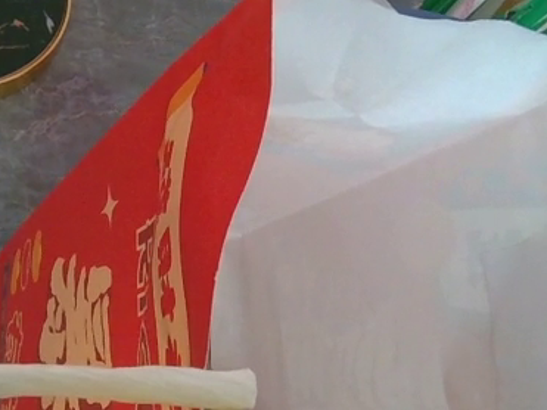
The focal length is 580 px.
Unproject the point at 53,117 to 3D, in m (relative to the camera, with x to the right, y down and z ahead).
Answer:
(-0.142, -0.057, 0.364)

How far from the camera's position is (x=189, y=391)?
83 millimetres

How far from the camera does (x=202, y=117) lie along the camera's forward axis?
0.112 meters

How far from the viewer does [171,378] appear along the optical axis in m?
0.085

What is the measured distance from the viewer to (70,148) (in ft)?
1.190

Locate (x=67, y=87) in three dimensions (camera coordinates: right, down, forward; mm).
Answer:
(-137, -78, 374)

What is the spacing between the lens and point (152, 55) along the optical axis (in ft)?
1.356

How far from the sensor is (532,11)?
0.261m

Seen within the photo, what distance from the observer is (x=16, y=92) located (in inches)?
14.03

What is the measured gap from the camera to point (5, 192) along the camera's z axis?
335 mm

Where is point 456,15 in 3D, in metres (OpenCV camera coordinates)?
(0.082, -0.085, 0.277)

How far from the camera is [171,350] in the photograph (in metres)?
0.101
